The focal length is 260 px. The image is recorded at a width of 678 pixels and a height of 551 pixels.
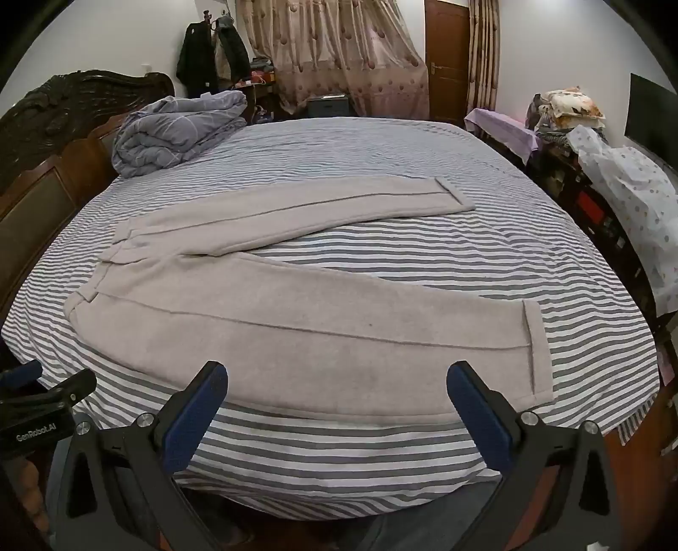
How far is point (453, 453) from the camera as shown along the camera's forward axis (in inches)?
7.30

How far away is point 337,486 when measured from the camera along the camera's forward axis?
0.569 feet

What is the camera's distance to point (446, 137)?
0.949m

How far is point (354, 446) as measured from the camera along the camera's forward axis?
19.9 cm

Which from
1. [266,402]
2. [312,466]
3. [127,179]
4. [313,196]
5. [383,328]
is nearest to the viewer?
[312,466]

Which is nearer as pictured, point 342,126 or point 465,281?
point 465,281

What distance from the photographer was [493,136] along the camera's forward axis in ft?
5.926

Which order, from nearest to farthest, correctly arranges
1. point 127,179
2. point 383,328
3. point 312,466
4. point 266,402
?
1. point 312,466
2. point 266,402
3. point 383,328
4. point 127,179

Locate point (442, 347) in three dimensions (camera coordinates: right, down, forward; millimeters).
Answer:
(114, 65, 265)

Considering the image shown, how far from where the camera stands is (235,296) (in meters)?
0.325

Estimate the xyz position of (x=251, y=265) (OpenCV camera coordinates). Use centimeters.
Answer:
(-12.7, -3.4, 37.0)

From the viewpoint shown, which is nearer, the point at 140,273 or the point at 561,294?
the point at 561,294

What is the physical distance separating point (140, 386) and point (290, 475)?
0.210 meters

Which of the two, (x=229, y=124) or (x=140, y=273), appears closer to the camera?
(x=140, y=273)

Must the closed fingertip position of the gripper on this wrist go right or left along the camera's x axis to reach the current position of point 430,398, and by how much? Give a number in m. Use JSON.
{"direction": "right", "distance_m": 0.088}

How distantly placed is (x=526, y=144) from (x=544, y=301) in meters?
1.887

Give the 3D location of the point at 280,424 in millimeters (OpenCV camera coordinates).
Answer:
(-53, 126, 213)

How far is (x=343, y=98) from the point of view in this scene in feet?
8.169

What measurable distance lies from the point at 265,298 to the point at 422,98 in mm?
3437

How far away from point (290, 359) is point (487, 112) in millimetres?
2845

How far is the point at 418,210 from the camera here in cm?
46.6

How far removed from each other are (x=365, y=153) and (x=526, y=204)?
49.4 centimetres

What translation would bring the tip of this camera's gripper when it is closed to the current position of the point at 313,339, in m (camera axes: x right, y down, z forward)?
(-0.028, 0.019, 0.151)

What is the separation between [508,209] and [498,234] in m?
0.145

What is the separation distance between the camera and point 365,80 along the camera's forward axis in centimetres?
239.7

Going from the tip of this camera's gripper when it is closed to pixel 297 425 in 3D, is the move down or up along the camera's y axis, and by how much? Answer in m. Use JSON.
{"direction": "down", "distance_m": 0.089}

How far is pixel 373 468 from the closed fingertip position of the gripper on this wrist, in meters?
0.133
